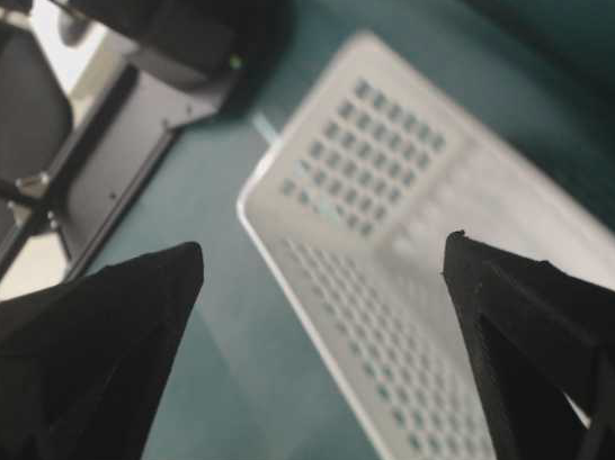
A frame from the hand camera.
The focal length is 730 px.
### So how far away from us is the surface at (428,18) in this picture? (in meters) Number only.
0.533

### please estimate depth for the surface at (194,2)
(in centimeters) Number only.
62.2

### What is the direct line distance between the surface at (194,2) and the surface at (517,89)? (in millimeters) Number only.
293

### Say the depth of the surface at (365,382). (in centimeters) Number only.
36.2

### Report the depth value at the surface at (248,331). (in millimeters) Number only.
577

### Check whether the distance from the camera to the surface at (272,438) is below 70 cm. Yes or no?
yes

